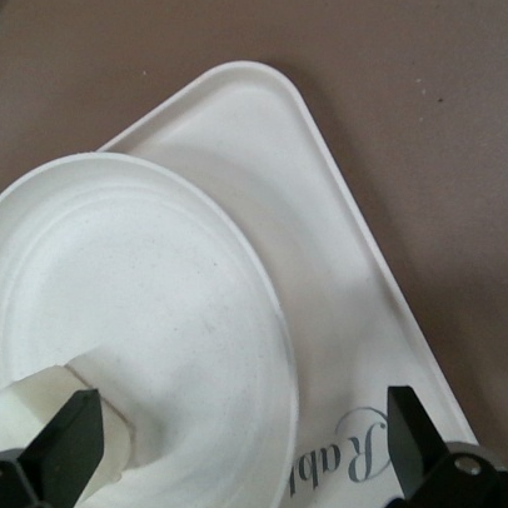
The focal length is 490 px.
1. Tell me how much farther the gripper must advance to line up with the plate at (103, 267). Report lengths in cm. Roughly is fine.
Roughly 8 cm
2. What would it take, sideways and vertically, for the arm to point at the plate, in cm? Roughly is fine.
8 cm to the left, then 3 cm up
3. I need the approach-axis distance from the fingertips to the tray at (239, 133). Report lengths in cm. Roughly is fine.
Roughly 7 cm
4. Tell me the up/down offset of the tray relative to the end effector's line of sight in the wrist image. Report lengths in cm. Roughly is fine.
9 cm up
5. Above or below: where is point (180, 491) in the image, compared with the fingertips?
Below
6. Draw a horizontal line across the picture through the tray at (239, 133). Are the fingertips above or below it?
Below
